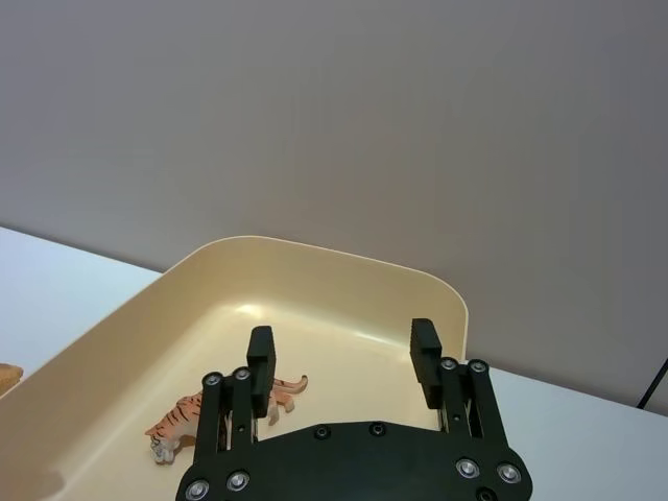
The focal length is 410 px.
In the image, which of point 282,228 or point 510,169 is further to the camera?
point 282,228

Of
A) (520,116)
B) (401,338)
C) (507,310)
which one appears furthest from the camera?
(401,338)

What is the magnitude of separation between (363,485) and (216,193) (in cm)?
33.2

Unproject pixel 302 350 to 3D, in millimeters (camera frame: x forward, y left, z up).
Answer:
(373, 28, -90)

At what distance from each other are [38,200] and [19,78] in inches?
6.15

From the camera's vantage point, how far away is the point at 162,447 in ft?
0.92

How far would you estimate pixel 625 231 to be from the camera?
0.886ft

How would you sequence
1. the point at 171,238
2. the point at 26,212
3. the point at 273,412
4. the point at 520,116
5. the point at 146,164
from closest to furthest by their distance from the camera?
the point at 520,116 → the point at 273,412 → the point at 146,164 → the point at 171,238 → the point at 26,212

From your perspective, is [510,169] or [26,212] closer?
[510,169]

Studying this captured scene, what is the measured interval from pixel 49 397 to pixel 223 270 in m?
0.17

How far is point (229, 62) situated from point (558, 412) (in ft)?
1.25

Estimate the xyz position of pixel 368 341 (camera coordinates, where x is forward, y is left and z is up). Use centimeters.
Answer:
(37.9, -3.3, -8.4)

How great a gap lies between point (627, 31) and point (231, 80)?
0.26 metres

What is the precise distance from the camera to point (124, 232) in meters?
0.47

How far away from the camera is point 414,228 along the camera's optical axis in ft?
1.08

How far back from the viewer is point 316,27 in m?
0.28

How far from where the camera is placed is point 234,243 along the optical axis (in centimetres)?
38.4

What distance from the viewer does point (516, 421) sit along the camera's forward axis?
324 mm

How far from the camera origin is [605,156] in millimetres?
251

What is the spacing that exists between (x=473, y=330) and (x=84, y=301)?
0.39 metres

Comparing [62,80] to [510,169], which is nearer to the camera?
[510,169]

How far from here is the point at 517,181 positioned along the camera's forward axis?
28.0 centimetres

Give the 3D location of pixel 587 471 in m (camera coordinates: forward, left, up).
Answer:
(0.292, -0.182, -0.158)
